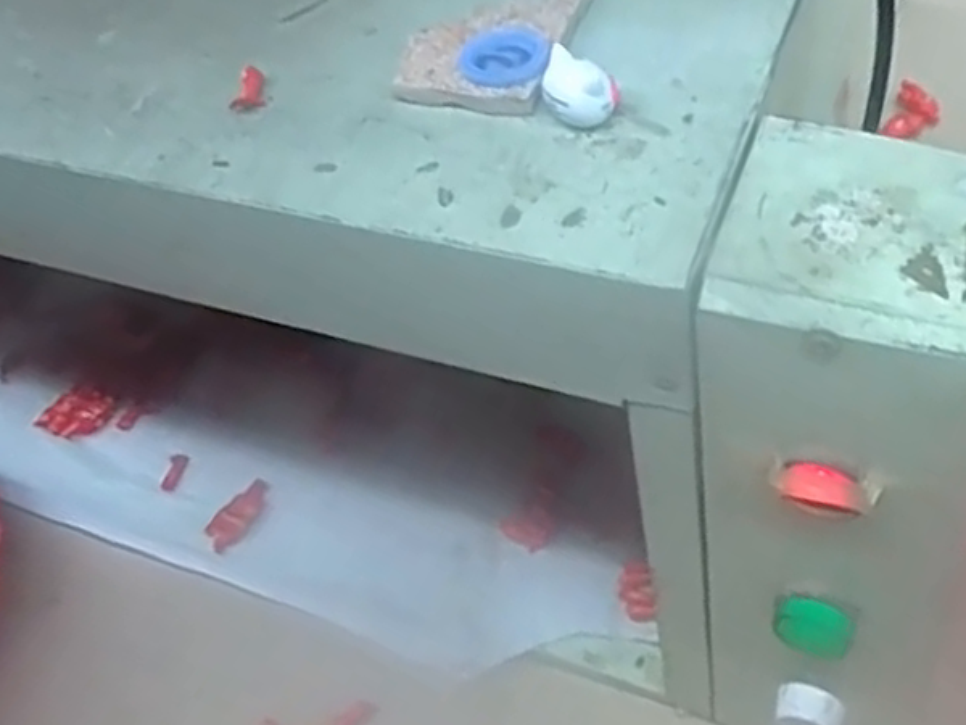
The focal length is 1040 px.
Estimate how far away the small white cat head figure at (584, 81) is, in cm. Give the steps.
Opposite edges: (543, 73), (616, 111)
Actual span: about 2.7 cm
Span in pixels = sqrt((616 - 543)^2 + (111 - 73)^2) = 82 px
Depth = focal length * actual span / span in pixels = 1040 * 2.7 / 82 = 34.2 cm
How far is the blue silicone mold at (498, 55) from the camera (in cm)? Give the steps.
Opposite edges: (457, 56), (550, 55)
Actual span: about 3.2 cm
Span in pixels = sqrt((550 - 457)^2 + (56 - 55)^2) = 93 px
Depth = focal length * actual span / span in pixels = 1040 * 3.2 / 93 = 35.8 cm
